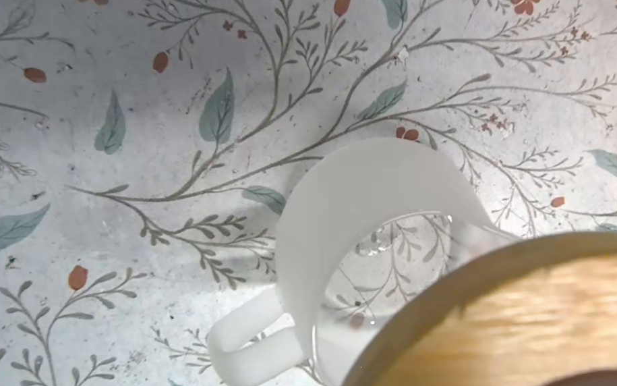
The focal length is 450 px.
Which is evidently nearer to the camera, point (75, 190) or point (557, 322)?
point (557, 322)

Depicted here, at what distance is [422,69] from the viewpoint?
0.712 feet

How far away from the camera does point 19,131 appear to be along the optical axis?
221mm

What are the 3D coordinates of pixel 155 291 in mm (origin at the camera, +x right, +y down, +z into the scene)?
(-70, 45, 236)

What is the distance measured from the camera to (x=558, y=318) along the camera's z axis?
0.066 m

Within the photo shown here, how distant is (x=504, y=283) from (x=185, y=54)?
18.4 cm

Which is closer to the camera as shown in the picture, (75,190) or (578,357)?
(578,357)

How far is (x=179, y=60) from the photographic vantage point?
8.50 inches

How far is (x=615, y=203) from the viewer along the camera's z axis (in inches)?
9.08

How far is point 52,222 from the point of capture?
229 mm

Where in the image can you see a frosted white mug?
(361, 191)

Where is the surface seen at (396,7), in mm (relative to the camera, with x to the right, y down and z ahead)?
(43, -81, 211)

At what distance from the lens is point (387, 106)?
22.0cm

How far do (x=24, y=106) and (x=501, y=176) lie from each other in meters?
0.221

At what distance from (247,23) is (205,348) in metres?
0.149

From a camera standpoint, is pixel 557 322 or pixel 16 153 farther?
pixel 16 153

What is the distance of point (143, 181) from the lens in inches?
8.89

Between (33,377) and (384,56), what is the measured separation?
0.721ft
